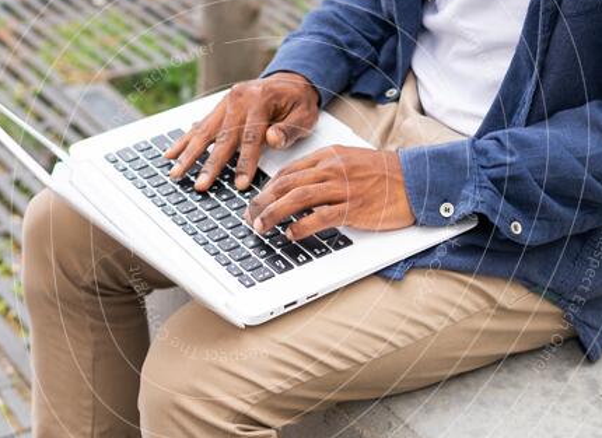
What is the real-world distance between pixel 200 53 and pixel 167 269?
7.13 ft

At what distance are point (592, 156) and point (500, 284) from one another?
24 cm

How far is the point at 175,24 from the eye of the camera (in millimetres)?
4370

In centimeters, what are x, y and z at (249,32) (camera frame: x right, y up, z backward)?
(-14, 52, -357)

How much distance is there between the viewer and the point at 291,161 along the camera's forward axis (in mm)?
2058

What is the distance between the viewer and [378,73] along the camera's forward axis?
7.48 feet

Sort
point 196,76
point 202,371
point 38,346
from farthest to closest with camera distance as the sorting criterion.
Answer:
point 196,76 → point 38,346 → point 202,371

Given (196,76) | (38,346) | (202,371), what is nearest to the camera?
(202,371)

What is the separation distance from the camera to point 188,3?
4.50 meters

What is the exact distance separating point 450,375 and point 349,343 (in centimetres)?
23

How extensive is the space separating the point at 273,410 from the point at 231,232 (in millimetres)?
275

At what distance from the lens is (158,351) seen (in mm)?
1852

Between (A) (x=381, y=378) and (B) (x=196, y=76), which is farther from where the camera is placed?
(B) (x=196, y=76)

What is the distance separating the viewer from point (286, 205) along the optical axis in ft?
6.07

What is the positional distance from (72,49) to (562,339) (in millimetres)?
2742

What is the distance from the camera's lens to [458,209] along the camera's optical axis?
187 cm

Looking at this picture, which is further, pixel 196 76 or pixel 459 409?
pixel 196 76

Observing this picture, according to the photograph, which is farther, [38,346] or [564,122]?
[38,346]

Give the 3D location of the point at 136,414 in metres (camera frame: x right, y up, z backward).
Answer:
(-0.29, -0.35, -2.26)

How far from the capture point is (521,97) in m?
1.94

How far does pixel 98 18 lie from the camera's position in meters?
4.49

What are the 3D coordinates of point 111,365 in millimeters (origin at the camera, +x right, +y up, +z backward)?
(-330, -256, -2203)

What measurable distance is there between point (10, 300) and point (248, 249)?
1466 mm
